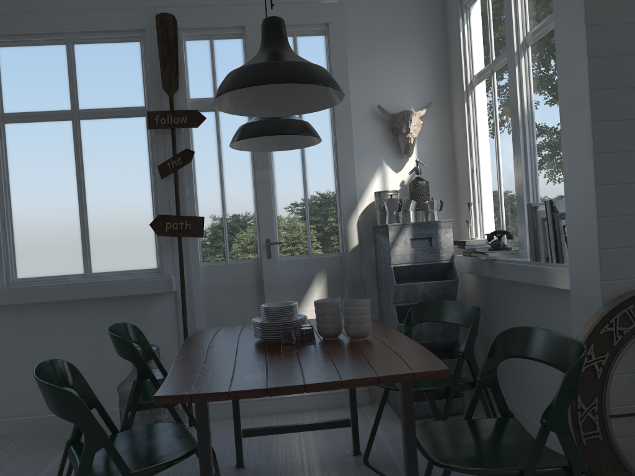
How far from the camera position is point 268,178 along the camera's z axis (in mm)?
4737

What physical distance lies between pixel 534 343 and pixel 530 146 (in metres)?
1.64

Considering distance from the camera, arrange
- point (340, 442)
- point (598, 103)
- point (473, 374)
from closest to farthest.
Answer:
point (598, 103), point (473, 374), point (340, 442)

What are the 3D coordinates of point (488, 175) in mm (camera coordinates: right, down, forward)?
(1353, -571, 4340)

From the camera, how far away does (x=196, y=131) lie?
4752 millimetres

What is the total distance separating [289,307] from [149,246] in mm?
2272

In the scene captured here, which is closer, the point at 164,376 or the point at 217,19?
the point at 164,376

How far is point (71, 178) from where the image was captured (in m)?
4.67

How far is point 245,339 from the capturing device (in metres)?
3.03

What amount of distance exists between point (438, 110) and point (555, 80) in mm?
1661

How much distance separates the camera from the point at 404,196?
4.86 m

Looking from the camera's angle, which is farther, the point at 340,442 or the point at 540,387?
the point at 340,442

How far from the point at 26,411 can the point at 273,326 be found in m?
2.99

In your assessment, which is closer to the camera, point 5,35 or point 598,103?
point 598,103

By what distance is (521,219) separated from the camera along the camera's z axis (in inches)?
144

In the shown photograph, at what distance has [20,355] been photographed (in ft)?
15.1

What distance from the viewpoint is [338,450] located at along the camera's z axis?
147 inches

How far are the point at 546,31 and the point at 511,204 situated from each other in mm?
1187

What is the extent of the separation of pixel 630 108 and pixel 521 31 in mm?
1272

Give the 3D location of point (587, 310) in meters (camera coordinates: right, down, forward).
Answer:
(1.32, 0.31, 2.69)

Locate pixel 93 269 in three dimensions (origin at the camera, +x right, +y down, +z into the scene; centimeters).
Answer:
(-191, 19, 469)

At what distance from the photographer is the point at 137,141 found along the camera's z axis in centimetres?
471

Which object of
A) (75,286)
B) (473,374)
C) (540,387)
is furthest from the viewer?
(75,286)
